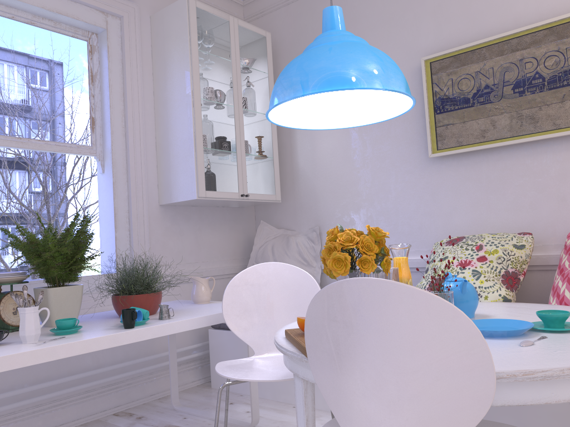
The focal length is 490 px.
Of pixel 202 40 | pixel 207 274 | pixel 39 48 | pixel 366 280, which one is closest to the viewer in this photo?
pixel 366 280

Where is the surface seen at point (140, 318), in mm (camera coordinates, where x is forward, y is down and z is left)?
(2083, 443, 610)

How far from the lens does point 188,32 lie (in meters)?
3.14

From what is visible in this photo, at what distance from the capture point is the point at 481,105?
9.32ft

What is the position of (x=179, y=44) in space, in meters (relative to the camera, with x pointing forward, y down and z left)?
(3.20, -1.10, 0.68)

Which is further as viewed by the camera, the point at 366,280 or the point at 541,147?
the point at 541,147

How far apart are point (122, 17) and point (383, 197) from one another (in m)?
2.09

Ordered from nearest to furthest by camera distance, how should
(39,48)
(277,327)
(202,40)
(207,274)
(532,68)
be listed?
(277,327)
(532,68)
(39,48)
(202,40)
(207,274)

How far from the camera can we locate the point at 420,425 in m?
0.96

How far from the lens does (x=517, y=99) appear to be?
2.72 m

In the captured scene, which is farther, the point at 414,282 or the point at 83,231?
the point at 414,282

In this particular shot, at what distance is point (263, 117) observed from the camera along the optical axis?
3622 mm

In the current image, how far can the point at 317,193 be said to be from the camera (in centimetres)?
365

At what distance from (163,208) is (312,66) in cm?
196

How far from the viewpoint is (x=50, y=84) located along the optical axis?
2972mm

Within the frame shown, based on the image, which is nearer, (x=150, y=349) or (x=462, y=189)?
(x=462, y=189)

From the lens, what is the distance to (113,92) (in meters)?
3.17

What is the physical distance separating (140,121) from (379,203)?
5.51ft

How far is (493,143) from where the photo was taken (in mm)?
2794

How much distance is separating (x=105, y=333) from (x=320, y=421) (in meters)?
1.24

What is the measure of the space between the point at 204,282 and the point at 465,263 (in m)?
1.41

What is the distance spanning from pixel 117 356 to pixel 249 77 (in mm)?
2066

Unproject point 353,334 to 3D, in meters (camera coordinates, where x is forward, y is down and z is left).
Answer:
(1.02, 0.25, -0.14)
